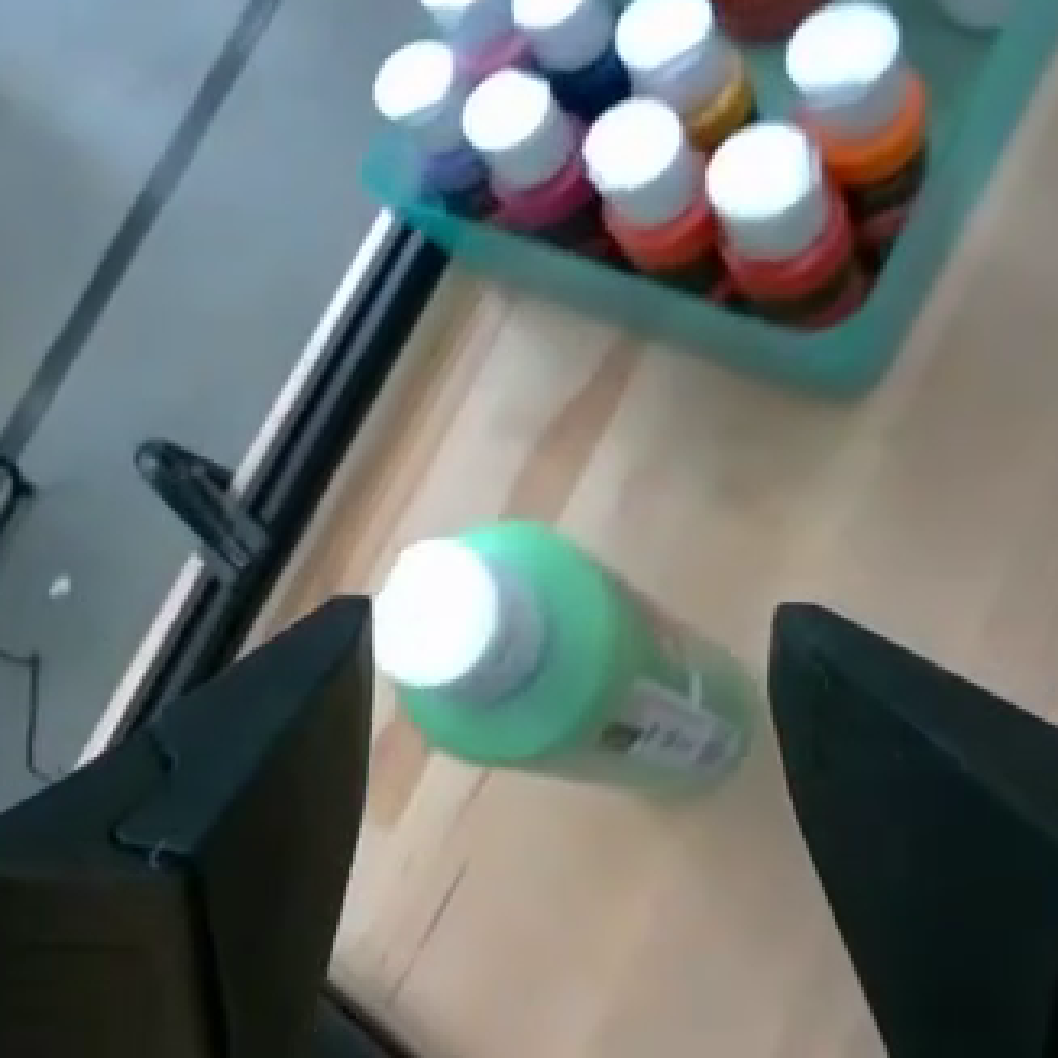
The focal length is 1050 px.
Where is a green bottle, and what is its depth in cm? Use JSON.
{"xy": [554, 684], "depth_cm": 19.5}
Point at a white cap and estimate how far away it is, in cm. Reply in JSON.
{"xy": [849, 72], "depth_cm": 25.1}
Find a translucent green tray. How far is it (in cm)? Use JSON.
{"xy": [972, 131], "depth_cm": 28.6}
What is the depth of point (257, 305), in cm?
162.9
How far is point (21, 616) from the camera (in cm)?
164.4
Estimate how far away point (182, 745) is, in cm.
7.2
